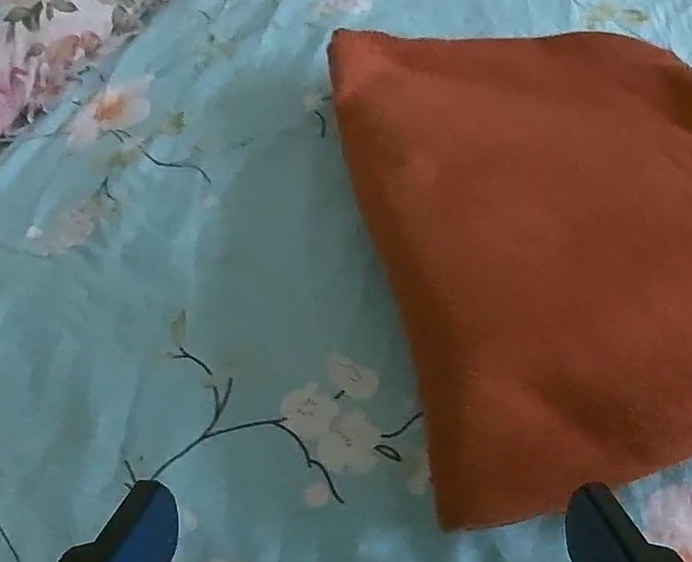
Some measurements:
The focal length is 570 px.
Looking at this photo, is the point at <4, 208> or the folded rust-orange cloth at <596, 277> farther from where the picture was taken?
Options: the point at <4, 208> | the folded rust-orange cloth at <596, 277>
the point at <4, 208>
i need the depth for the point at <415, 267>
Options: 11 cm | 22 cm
22 cm
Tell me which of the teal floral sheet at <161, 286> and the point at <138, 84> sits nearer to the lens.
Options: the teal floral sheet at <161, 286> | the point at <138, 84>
the teal floral sheet at <161, 286>
